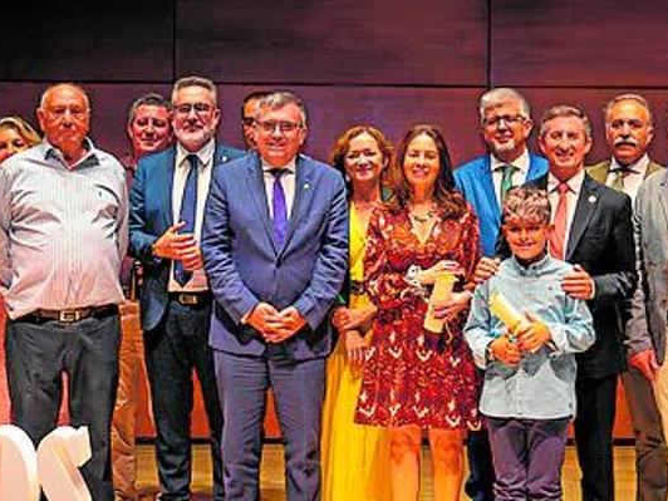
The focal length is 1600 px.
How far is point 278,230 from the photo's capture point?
17.5 ft

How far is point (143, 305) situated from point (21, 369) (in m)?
0.54

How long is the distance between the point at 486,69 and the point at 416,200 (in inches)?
127

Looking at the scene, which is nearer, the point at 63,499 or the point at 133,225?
the point at 63,499

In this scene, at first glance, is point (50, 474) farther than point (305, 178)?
No

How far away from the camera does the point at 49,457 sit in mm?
3952

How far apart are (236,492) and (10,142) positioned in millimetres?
1644

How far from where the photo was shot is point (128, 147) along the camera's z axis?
327 inches

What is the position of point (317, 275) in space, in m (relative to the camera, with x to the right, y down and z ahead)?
(-0.06, 0.08, 5.30)

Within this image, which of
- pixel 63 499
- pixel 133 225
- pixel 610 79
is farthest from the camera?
pixel 610 79

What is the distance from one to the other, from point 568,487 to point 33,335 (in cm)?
265

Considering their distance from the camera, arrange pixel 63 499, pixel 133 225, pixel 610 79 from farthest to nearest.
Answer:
pixel 610 79 > pixel 133 225 > pixel 63 499

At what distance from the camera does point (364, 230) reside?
5441 mm

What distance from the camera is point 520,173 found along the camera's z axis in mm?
5516

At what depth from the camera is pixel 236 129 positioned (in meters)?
8.38

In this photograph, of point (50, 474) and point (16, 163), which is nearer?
point (50, 474)

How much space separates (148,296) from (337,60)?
9.70 ft

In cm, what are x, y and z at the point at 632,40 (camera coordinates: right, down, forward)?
(153, -108, 821)

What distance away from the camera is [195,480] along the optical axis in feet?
23.8

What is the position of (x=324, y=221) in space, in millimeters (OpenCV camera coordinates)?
(-31, -95, 5324)

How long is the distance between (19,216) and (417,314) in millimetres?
1356

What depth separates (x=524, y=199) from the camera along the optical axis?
15.5 feet

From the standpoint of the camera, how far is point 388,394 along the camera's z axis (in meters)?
5.11
